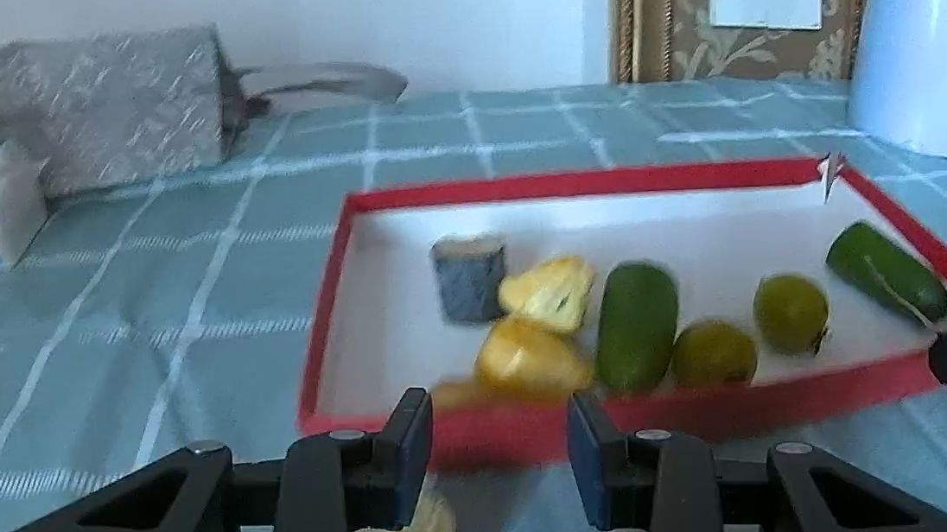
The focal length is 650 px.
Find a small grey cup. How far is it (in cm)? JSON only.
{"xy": [468, 277], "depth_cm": 29.0}
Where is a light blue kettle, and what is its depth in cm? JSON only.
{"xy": [937, 28], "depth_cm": 47.4}
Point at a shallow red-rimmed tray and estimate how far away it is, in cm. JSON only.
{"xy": [368, 305], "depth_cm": 32.0}
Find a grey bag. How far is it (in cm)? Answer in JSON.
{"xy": [92, 106], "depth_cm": 44.6}
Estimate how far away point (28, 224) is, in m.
0.394
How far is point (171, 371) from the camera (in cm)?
27.5
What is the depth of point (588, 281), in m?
0.265
